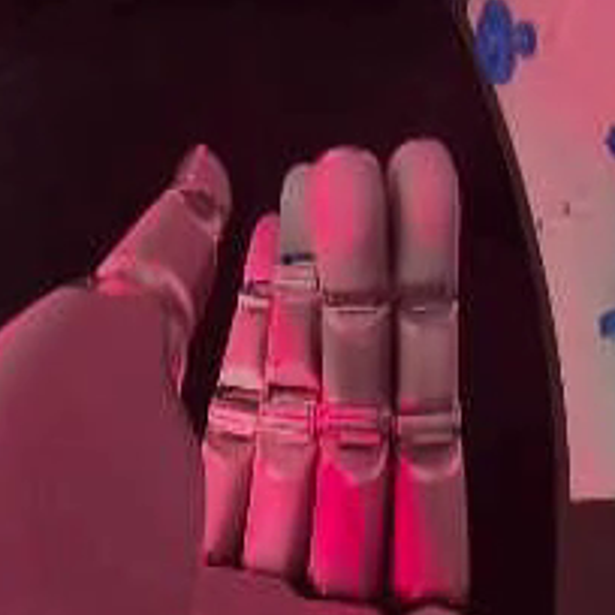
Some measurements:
Give me the range from the camera to the point at <137, 64>.
A) 1170 mm B) 783 mm
Answer: B) 783 mm
Where along the depth axis is the point at <1, 212>, counting from the camera?
A) 784 mm B) 1595 mm
Answer: A) 784 mm
how far away is the point at <28, 116> from the camera in this shot
A) 837 mm B) 286 mm C) 489 mm
Answer: A) 837 mm
